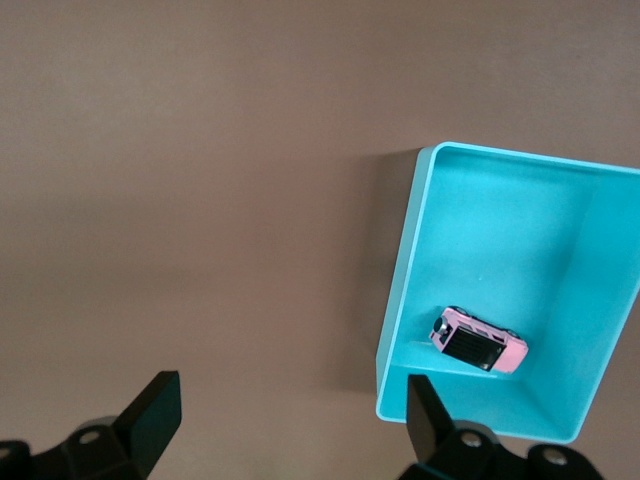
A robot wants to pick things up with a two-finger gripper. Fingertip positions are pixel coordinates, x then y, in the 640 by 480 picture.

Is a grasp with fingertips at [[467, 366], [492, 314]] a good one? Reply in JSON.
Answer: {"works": true}

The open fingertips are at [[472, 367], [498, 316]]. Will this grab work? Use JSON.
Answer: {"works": true}

